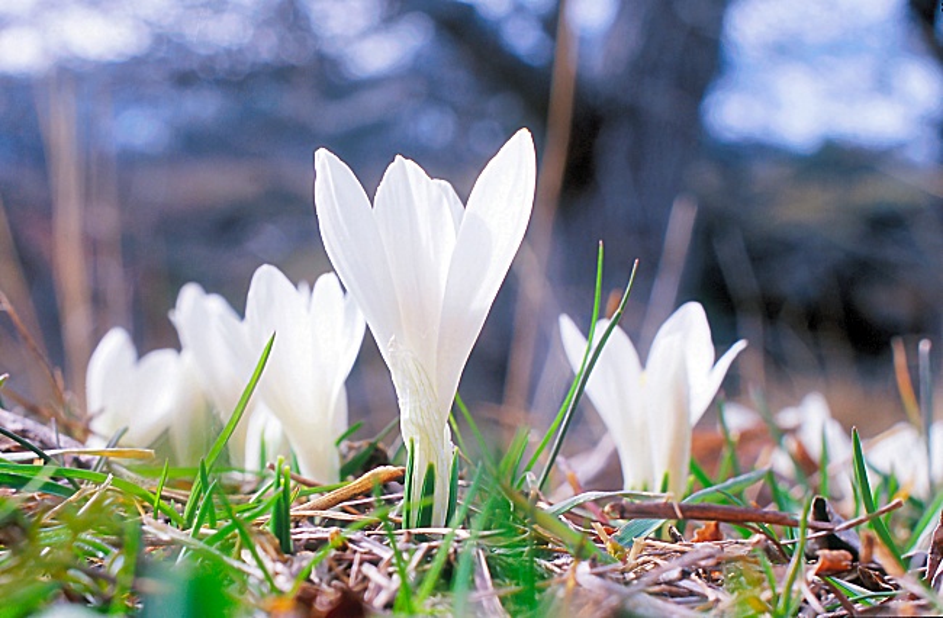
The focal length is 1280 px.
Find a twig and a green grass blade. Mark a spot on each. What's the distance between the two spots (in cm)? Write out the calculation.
Twig: at (710, 514), depth ≈ 24.7 cm
Green grass blade: at (576, 377), depth ≈ 27.5 cm
Offset in the image plane ≈ 3.4 cm
Depth offset = 27.5 − 24.7 = 2.8 cm
Total distance = √(offset in the image plane² + depth offset²) = √(3.4² + 2.8²) = 4.4 cm
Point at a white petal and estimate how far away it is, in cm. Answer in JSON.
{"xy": [483, 254], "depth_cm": 24.1}
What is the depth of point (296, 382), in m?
0.29
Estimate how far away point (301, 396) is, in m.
0.29
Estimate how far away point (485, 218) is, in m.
0.24
